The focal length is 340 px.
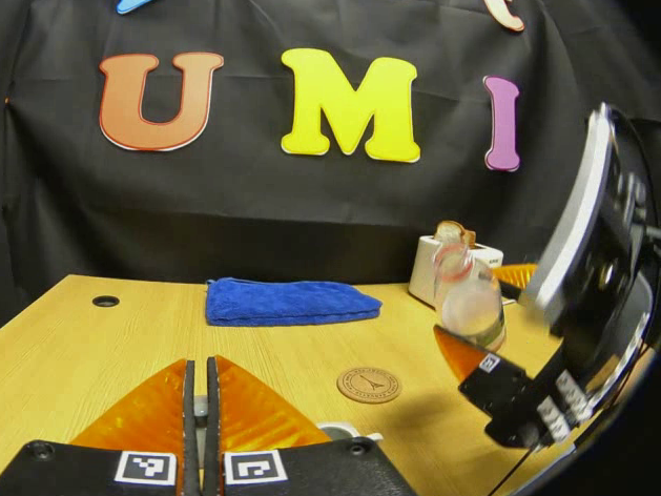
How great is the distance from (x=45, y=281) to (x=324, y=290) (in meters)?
0.69

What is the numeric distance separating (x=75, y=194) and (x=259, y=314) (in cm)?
52.4

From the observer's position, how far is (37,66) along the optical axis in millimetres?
481

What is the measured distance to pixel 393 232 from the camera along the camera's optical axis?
2.650 ft

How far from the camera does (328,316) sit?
61.1 cm

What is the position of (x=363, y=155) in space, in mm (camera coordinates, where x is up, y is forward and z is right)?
(237, 756, 86)

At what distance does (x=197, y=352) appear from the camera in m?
0.43

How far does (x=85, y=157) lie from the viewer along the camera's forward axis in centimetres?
57.9

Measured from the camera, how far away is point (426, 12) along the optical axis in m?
0.75

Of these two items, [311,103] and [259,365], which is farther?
[311,103]

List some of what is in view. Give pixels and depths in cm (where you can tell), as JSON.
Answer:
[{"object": "wooden table", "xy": [39, 365], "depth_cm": 27.8}, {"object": "bottle", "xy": [470, 302]}]

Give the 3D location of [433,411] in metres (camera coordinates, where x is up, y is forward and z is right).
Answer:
(-0.230, 0.374, 0.154)

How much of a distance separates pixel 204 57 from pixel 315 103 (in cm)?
29.6

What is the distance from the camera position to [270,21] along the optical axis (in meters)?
0.65

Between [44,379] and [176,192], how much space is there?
0.51 m

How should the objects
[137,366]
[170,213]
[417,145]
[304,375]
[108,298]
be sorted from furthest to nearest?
[417,145], [170,213], [108,298], [304,375], [137,366]

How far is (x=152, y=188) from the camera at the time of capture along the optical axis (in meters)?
0.64

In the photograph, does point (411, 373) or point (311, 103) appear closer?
point (411, 373)
